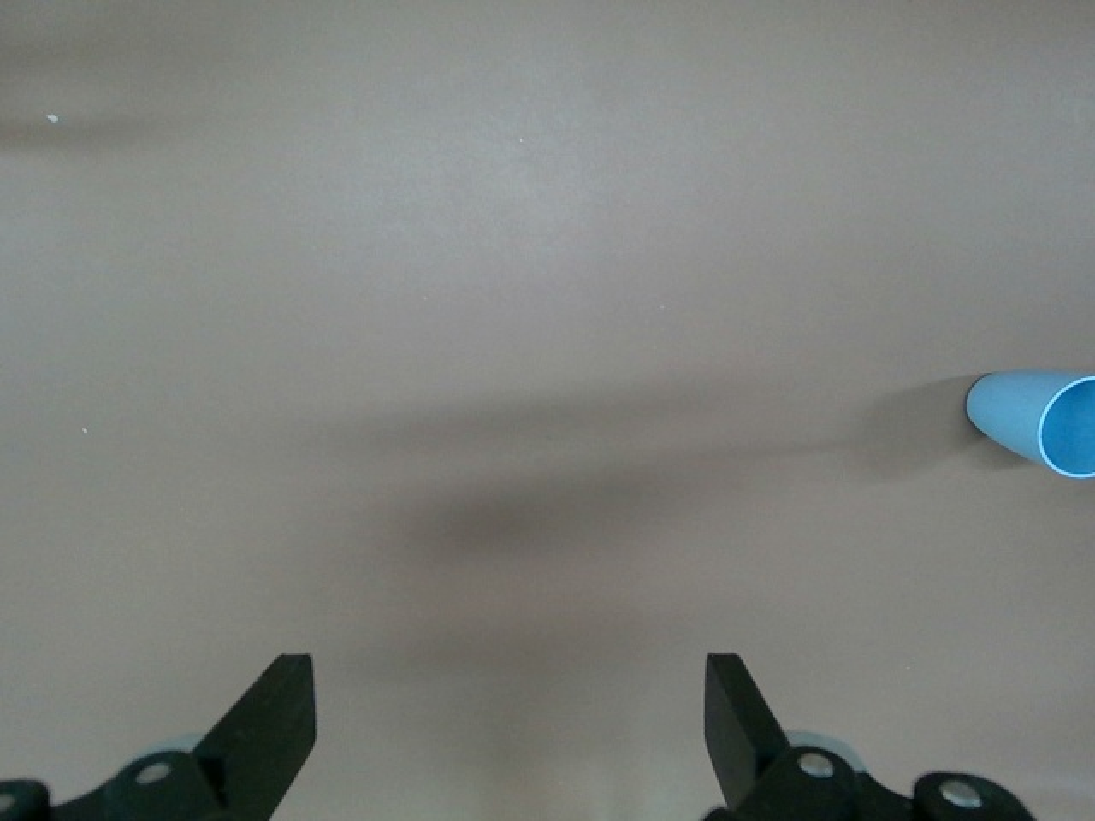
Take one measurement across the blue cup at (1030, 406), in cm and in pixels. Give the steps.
Physical span ≈ 7.1 cm
Endpoints: (1030, 372), (1030, 459)
Span in the image = 459 − 372 = 87 px
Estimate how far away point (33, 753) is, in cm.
62.8
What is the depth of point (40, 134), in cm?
50.2
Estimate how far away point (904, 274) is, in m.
0.553
